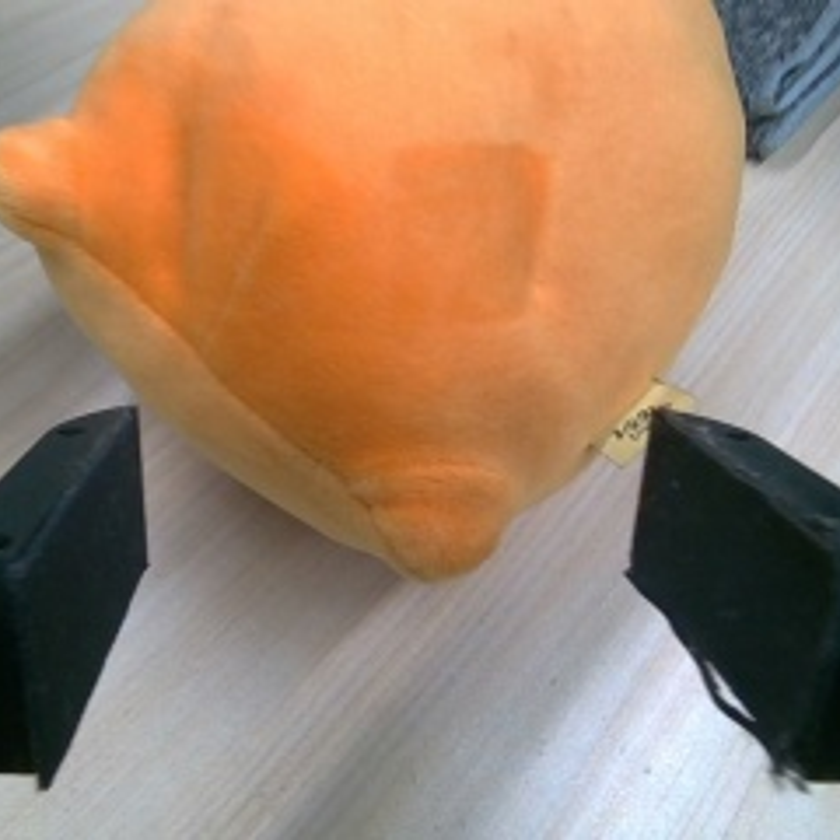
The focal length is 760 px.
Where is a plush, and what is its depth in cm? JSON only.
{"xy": [372, 246], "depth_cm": 11.0}
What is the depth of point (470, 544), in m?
0.118
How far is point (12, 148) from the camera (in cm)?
12.7
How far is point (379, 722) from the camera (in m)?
0.157
